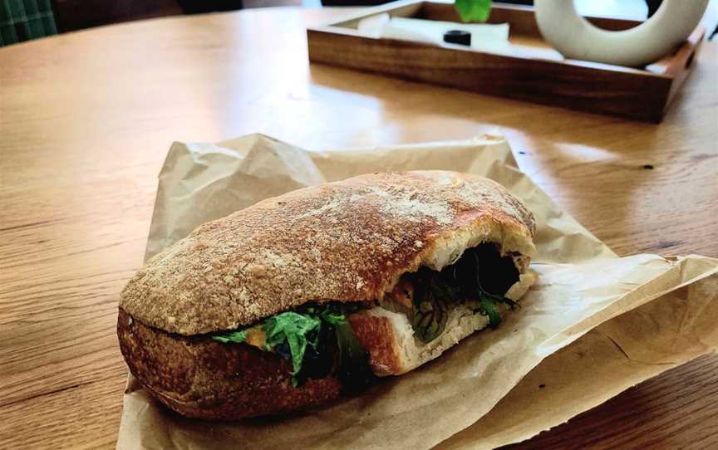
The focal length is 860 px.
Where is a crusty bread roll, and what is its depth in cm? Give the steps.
Location: (313, 271)
Edges: (124, 354), (526, 211)
Span in pixels = √((526 − 124)² + (354 − 211)²) = 427 px
Actual span ≈ 18.5 cm
Distance = focal length × actual span / span in pixels = 860 × 18.5 / 427 = 37.3 cm
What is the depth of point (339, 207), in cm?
40.2
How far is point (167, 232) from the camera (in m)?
0.46
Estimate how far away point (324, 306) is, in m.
0.37
